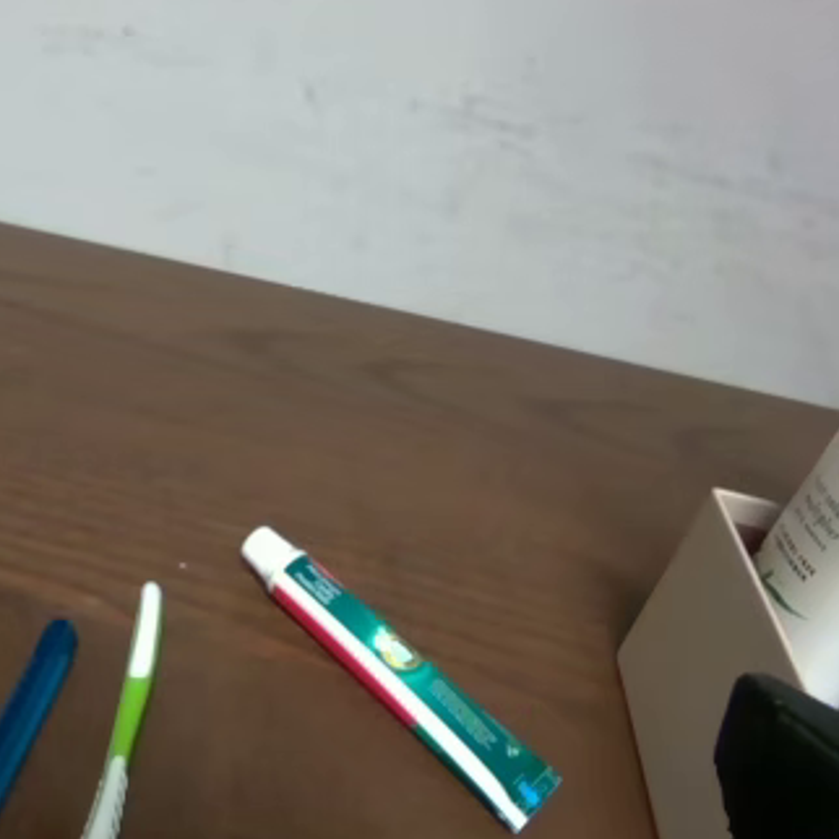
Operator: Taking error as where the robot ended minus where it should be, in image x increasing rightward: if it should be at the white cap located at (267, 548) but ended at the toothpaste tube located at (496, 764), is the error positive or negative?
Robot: Positive
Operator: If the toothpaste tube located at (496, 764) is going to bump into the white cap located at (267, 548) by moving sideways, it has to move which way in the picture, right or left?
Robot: Left
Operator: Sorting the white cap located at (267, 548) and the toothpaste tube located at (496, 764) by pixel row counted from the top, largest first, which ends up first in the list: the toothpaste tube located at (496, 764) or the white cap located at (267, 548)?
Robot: The toothpaste tube
